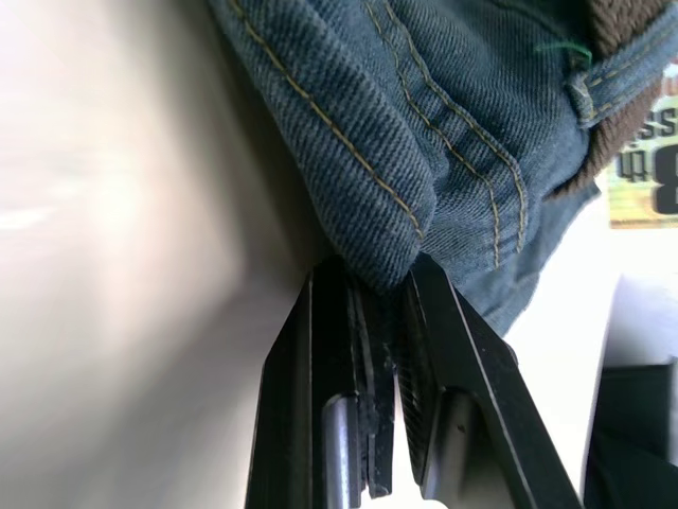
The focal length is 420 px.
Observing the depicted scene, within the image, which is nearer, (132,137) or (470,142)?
(132,137)

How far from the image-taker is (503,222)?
0.355ft

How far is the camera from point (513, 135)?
0.333ft

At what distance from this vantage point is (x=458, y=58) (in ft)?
0.33

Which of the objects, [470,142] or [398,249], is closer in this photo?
[398,249]

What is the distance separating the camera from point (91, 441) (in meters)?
0.06

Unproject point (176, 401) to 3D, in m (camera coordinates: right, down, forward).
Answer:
(-0.028, 0.026, 0.071)

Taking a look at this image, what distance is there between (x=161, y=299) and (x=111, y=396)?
1.6 centimetres

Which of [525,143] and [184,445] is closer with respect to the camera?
[184,445]

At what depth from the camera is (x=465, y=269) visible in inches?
4.50

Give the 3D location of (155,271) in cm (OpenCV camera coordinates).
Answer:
(-3.1, 0.4, 6.9)

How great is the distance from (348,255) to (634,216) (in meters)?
0.59

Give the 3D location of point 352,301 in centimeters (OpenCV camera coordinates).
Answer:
(0.2, 0.9, 7.3)

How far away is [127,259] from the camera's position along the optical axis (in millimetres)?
66

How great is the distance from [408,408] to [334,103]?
2.06 inches

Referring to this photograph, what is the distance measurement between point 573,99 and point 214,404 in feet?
0.36

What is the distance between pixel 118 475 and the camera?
6.4cm

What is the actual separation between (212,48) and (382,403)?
6.8 centimetres

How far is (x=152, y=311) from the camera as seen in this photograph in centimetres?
6.9

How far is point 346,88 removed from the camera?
0.220 ft

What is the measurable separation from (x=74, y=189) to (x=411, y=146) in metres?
0.05
